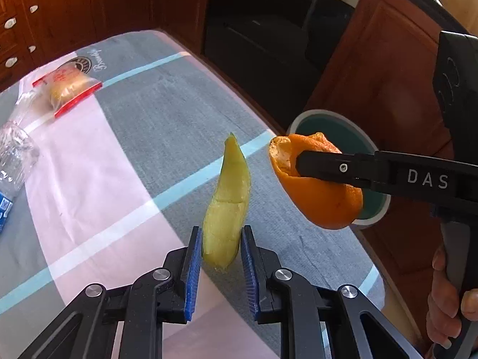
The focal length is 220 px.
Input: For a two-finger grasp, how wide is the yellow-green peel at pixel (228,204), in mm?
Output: 23 millimeters
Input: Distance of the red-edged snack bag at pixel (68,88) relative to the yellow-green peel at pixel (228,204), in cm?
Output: 26.9 centimeters
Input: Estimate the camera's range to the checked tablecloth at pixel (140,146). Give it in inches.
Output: 9.0 inches
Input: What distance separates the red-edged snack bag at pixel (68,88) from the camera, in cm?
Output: 22.9 centimeters
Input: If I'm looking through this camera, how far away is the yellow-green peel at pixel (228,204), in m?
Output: 0.133 meters
